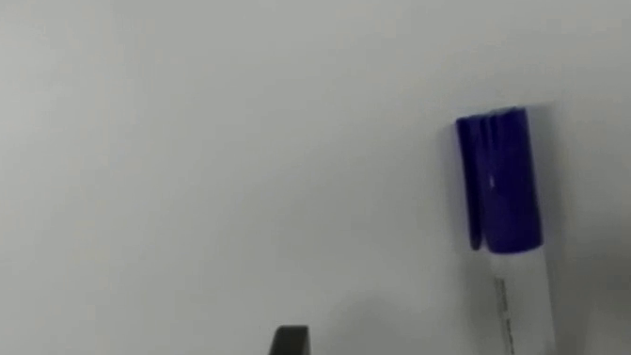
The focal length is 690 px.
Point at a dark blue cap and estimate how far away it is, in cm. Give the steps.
Location: (493, 134)
Edges: (490, 113), (508, 252)
Apparent span = sqrt((508 - 490)**2 + (252 - 113)**2) = 140 px
Real span ~ 3.7 cm
Depth = focal length * real span / apparent span = 690 * 3.7 / 140 = 18.2 cm
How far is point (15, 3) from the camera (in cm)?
19.2
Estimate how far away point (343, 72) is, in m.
0.191
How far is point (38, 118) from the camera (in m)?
0.202
